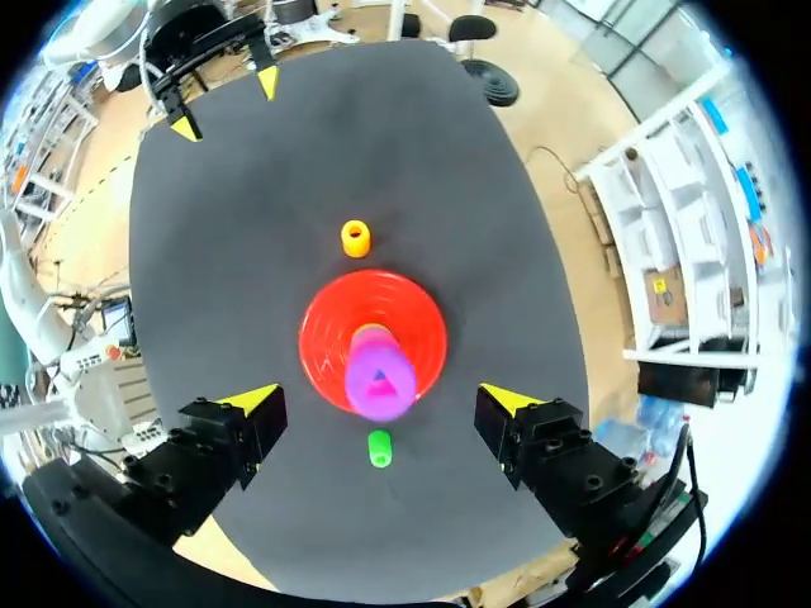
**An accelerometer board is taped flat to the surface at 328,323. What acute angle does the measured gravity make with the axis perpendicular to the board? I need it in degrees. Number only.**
3

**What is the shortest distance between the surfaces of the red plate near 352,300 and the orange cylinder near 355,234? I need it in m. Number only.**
0.018

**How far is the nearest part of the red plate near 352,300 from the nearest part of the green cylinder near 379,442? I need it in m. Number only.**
0.039

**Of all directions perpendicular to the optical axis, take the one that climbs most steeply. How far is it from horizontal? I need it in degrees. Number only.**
7

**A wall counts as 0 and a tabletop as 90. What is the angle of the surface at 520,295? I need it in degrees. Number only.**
90

